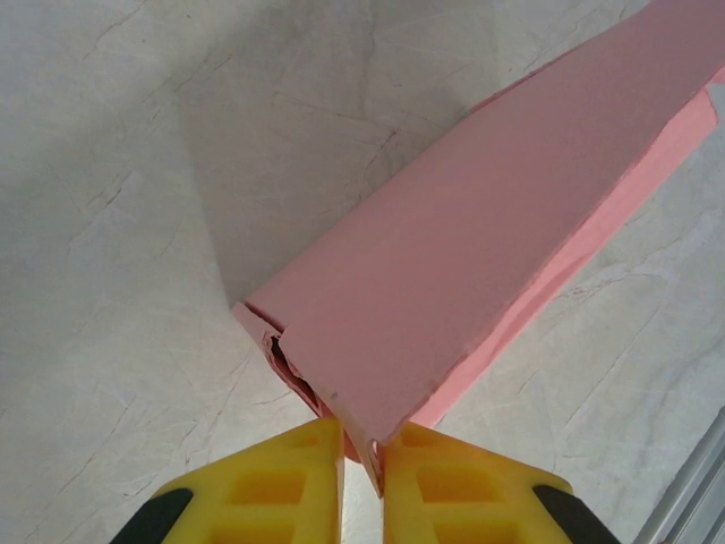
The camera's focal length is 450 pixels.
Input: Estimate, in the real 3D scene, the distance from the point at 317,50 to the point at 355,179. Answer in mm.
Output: 61
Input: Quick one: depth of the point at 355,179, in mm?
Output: 207
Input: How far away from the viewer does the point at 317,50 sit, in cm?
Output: 20.1
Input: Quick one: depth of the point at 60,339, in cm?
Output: 16.7
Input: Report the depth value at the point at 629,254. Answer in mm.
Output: 267
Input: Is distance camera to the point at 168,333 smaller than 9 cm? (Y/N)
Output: N
